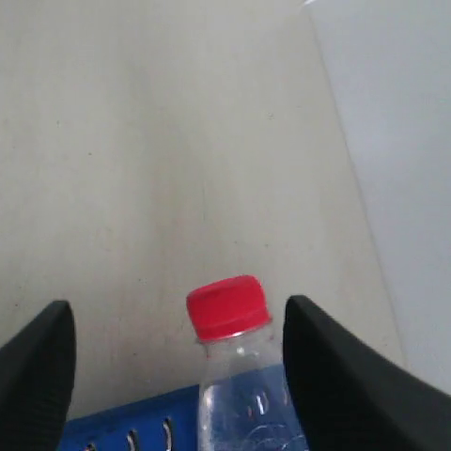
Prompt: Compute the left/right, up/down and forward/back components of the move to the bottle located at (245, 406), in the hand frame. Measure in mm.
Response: Right 22 millimetres, then down 48 millimetres, then forward 24 millimetres

